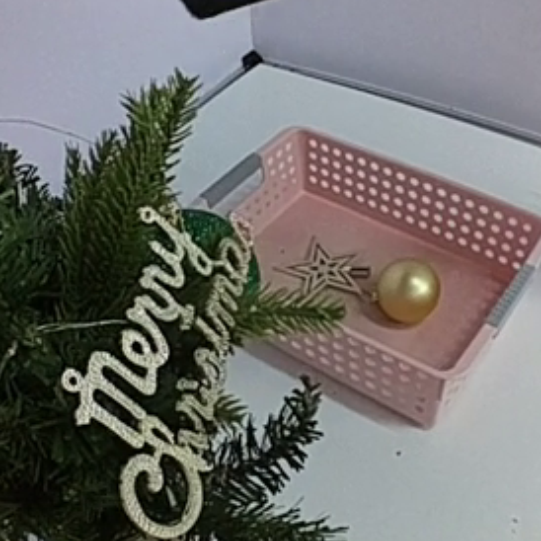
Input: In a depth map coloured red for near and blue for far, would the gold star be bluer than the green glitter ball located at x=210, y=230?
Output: yes
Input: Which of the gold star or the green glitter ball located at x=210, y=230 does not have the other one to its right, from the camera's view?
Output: the gold star
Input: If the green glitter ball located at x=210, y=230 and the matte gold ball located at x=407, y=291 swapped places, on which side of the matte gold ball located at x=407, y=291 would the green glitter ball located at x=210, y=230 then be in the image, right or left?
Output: right
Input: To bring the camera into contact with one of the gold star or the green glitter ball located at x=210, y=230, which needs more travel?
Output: the gold star
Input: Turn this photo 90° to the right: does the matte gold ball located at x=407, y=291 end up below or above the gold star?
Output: below
